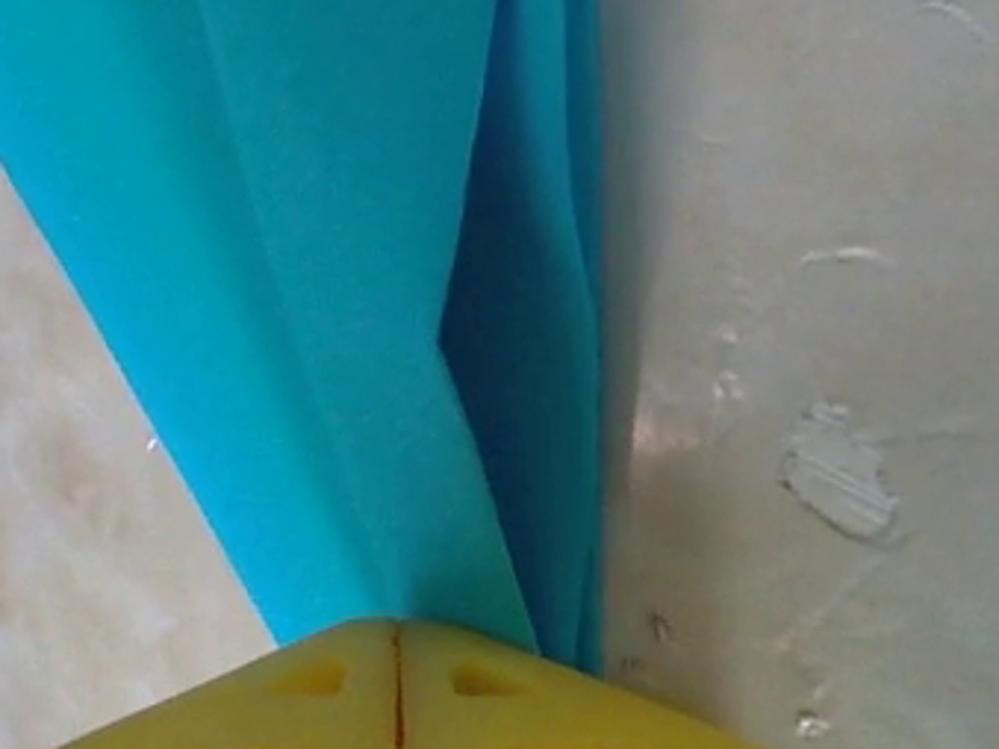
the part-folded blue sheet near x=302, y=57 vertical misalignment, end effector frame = up by 5cm
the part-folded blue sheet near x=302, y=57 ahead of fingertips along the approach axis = 2cm
